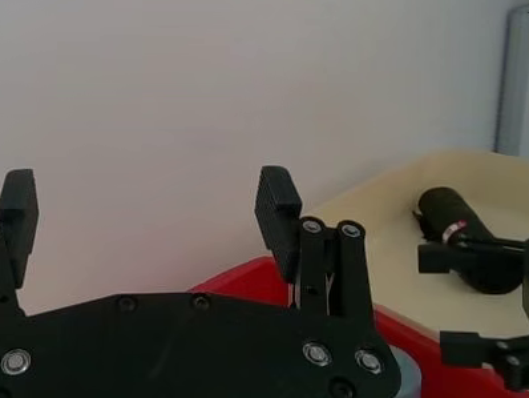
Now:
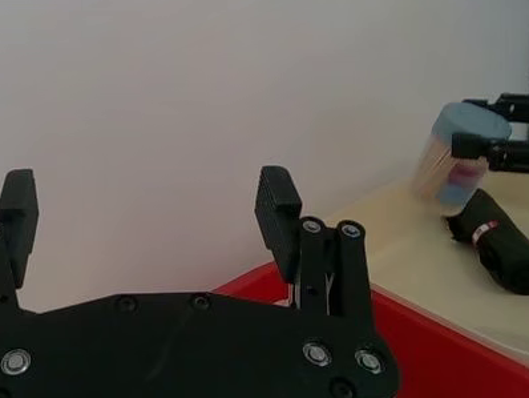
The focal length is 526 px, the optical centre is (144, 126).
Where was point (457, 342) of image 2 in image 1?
[426, 345]
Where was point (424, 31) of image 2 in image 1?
[396, 31]
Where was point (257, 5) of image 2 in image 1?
[228, 3]
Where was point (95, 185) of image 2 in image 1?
[61, 187]
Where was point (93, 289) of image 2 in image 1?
[60, 294]
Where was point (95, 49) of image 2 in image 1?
[60, 47]
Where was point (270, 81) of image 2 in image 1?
[242, 81]
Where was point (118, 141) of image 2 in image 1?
[86, 142]
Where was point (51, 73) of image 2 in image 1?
[14, 72]
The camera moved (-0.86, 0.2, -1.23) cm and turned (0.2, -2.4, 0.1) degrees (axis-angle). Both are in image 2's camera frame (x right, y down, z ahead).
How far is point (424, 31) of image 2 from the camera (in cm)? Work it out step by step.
In image 1: (396, 31)
Lens distortion: small
Without the rotation = (396, 31) rotated by (-0.2, 2.4, -0.1) degrees = (423, 30)
Parallax in x = 423 - 424 = -1 px, too small to triangulate
Depth ≈ 64.3 cm
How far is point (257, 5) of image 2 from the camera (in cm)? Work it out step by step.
In image 1: (228, 3)
Lens distortion: small
Without the rotation = (228, 3) rotated by (-0.2, 2.4, -0.1) degrees = (250, 4)
Parallax in x = 250 - 257 = -7 px, too small to triangulate
Depth ≈ 50.0 cm
